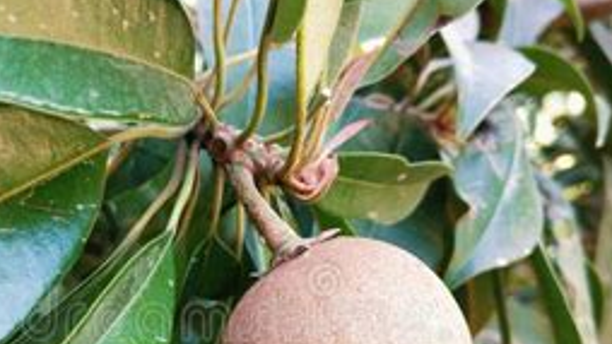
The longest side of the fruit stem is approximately 27 millimeters.
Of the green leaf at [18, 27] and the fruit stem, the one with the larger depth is the fruit stem.
